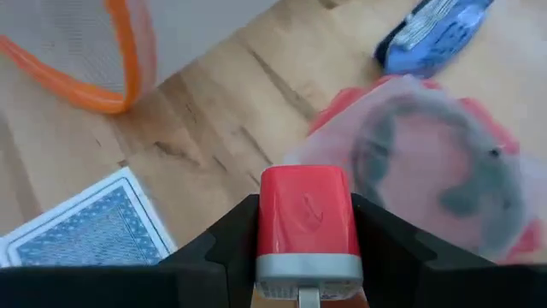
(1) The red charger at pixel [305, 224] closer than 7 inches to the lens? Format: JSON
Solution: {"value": true}
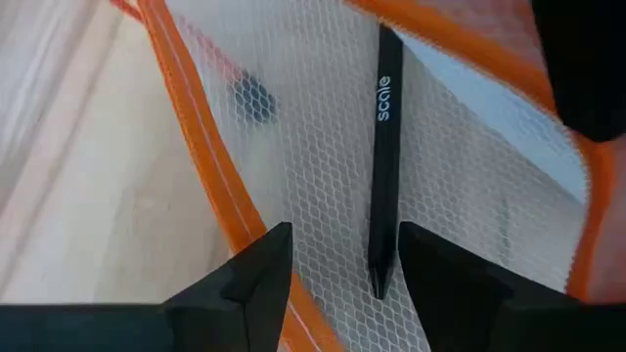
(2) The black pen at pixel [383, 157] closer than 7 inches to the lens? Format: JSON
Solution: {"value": true}
